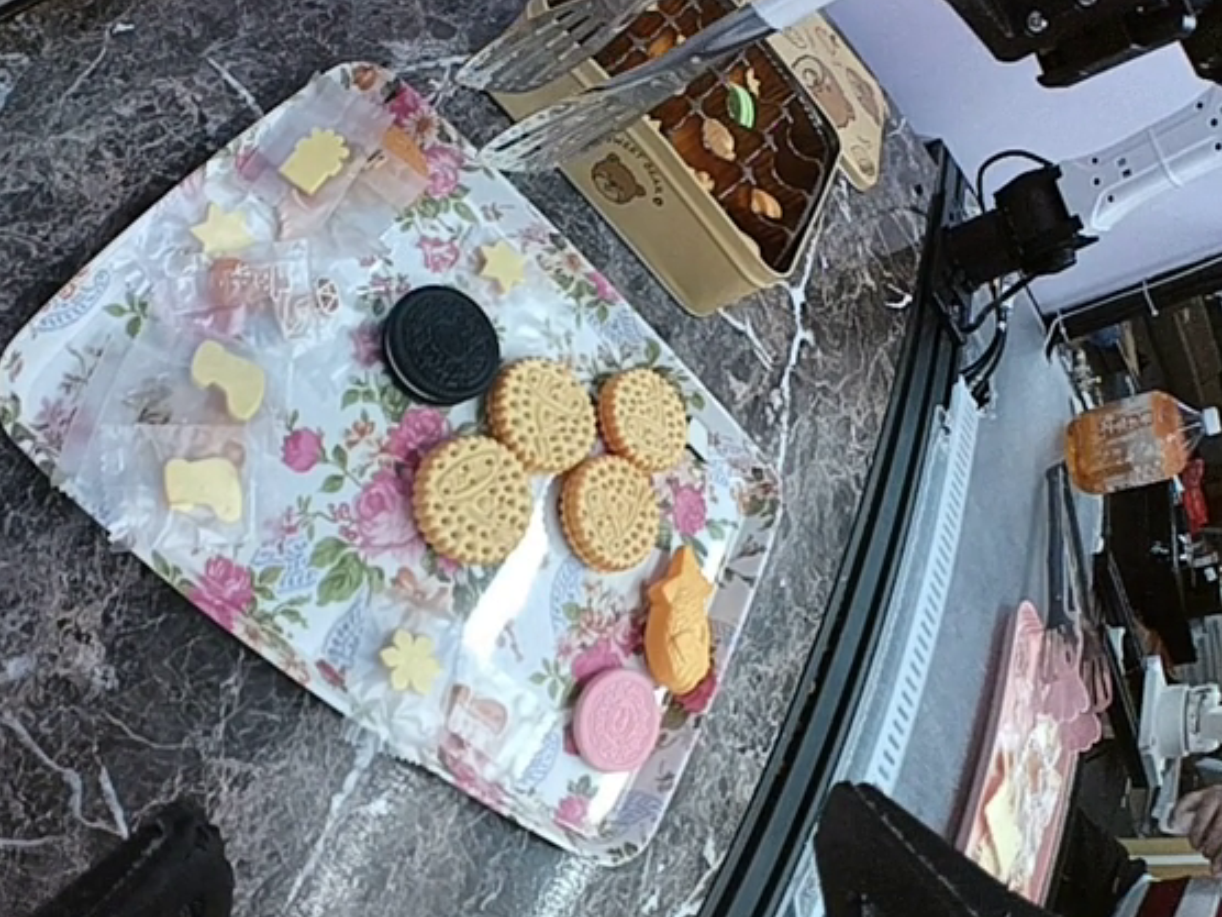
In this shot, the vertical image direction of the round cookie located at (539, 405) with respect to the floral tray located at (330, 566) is up.
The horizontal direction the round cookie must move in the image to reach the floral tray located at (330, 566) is left.
